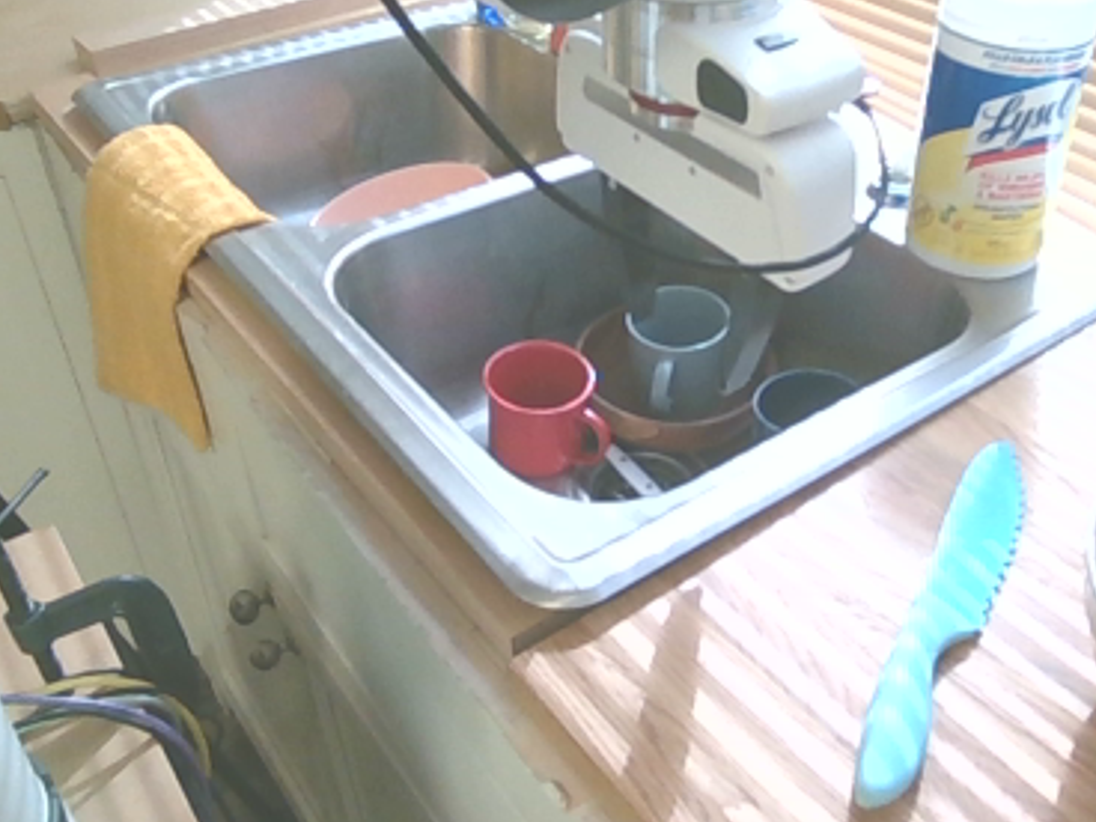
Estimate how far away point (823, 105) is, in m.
0.503
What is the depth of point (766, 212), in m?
0.535
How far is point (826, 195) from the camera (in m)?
0.519
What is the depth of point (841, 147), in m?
0.518
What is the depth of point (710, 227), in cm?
57.7
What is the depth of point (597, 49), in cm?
59.9
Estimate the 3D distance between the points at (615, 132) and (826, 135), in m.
0.138
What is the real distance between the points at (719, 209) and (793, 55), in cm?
8.7
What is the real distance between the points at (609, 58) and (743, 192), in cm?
9.0
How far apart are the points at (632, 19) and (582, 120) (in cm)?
12.2
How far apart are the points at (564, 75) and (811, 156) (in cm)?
18.1
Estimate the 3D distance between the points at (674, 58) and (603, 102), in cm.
10.5
